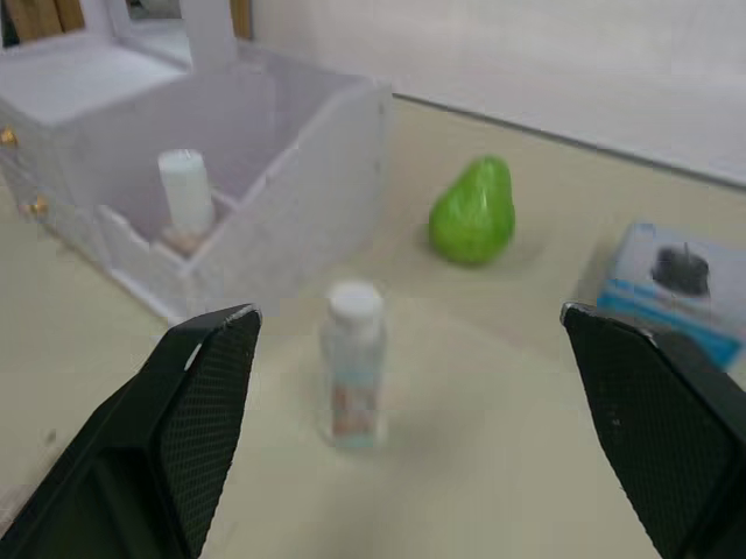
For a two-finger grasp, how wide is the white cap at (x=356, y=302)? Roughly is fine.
23mm.

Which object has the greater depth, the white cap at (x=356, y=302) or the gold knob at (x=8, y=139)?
The gold knob.

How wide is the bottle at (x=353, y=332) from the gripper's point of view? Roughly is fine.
27mm.

